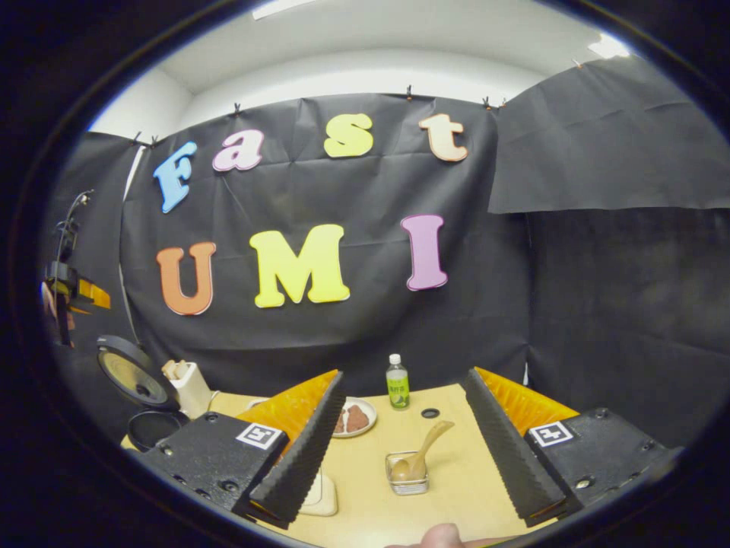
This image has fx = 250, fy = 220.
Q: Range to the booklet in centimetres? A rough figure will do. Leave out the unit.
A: booklet not visible
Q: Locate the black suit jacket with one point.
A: no black suit jacket in this image
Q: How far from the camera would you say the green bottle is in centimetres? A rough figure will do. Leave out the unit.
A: 62
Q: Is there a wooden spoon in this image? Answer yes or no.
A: yes
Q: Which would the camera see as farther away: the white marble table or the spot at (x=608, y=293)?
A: not visible
